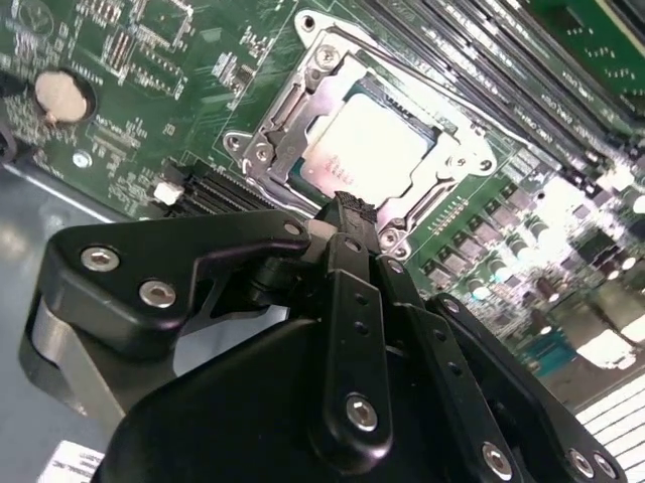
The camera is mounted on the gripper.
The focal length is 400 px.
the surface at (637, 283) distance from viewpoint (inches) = 7.5
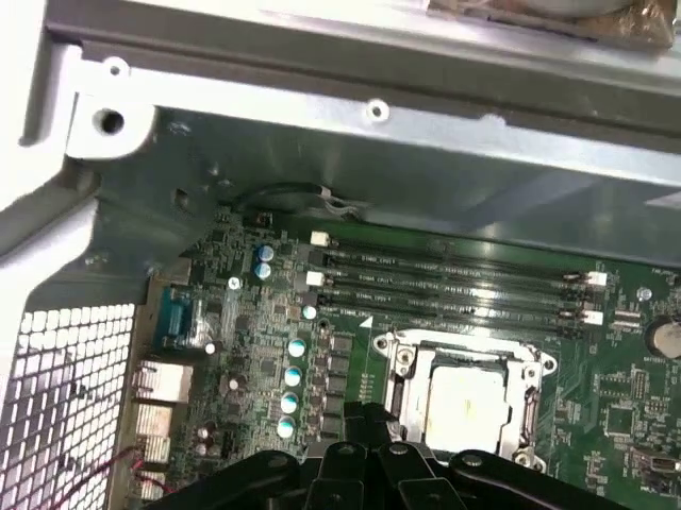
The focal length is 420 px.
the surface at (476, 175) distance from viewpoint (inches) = 5.4
